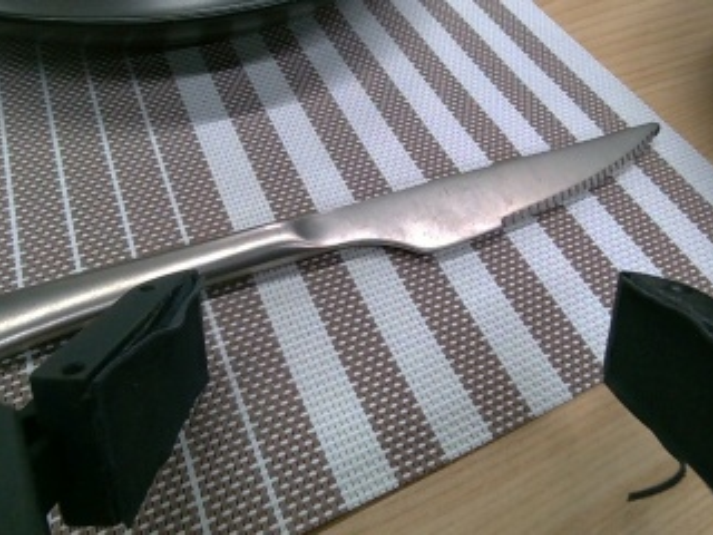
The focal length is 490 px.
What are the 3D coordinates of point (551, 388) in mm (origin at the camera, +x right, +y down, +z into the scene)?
(45, 28, 110)

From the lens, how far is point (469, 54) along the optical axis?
0.585 ft

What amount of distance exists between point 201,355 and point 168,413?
1.4 cm

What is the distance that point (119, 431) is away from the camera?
0.209ft

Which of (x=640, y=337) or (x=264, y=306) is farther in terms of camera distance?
(x=264, y=306)

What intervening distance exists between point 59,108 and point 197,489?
12.1 cm

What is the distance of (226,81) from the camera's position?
0.159 metres

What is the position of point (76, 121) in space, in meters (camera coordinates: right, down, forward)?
(-0.083, -0.043, 0.144)

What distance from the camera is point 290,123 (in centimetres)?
15.0

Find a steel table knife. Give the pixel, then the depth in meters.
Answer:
[448,206], 0.133 meters

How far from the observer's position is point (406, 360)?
0.111 m

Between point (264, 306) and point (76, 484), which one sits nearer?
point (76, 484)

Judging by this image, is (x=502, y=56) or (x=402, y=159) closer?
(x=402, y=159)

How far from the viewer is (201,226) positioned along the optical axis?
0.127 m

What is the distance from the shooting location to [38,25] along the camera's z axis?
0.413ft

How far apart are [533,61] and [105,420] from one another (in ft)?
0.597

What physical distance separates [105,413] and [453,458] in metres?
0.069

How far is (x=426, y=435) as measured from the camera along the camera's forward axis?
102mm
